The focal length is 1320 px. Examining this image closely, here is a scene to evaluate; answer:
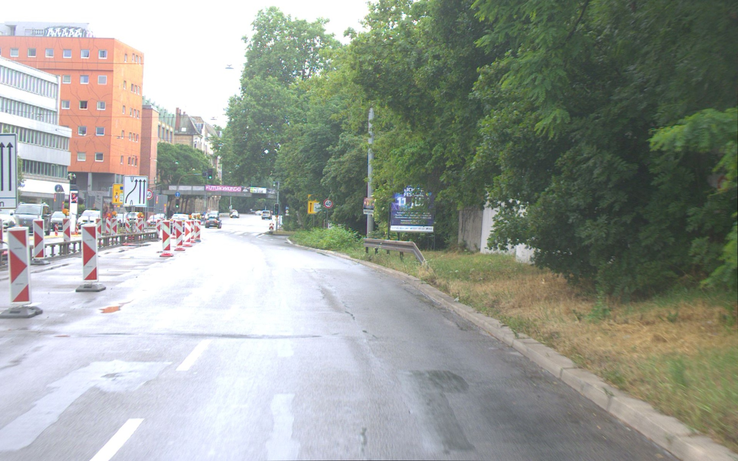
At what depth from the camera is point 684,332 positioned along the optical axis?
13.7m

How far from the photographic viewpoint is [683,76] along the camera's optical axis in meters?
17.4

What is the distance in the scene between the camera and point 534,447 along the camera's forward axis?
342 inches

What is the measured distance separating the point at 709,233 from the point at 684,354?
6341 millimetres

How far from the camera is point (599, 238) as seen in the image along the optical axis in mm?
18838

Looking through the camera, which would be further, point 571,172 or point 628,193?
point 571,172

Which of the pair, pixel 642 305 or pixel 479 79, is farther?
pixel 479 79

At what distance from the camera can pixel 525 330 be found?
16.3 metres

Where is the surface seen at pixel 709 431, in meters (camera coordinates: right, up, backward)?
(2.20, -1.31, -8.44)

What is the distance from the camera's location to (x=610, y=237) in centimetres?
1794

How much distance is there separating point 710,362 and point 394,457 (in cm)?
419

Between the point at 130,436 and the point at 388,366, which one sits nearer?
the point at 130,436

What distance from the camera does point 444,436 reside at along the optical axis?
9.11 m

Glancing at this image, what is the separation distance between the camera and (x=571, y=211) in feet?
61.9

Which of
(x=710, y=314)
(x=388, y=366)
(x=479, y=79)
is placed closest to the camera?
(x=388, y=366)

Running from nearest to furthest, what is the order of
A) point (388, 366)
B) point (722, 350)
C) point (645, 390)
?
1. point (645, 390)
2. point (722, 350)
3. point (388, 366)

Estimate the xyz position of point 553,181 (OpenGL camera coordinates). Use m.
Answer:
(2.77, 0.65, -19.48)

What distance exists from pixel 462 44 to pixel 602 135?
5819 millimetres

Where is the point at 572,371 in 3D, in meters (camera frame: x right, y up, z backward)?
(1.91, -1.34, -12.21)

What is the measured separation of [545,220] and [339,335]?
12.2 feet

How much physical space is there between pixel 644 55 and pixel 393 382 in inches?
334

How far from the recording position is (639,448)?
875cm

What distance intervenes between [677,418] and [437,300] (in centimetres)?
1475
